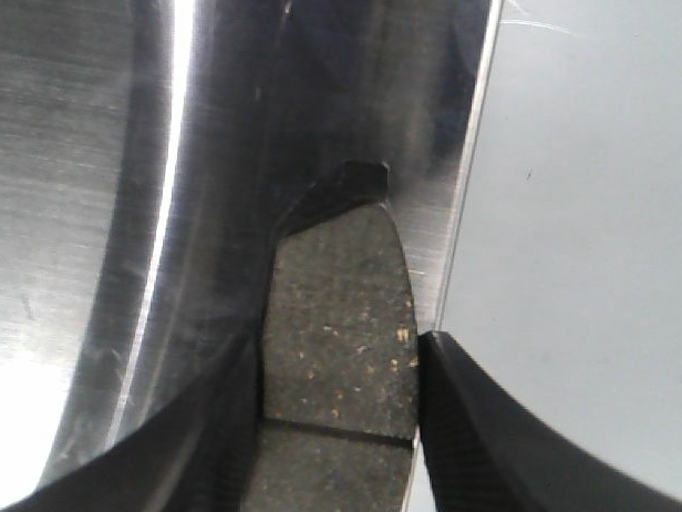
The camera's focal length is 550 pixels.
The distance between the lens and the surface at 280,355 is 109 mm.
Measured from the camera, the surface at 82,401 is 160 mm away.
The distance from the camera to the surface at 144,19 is 119 mm.
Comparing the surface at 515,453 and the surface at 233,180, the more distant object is the surface at 233,180.
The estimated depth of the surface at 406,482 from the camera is 106 mm.
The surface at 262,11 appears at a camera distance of 119 mm.
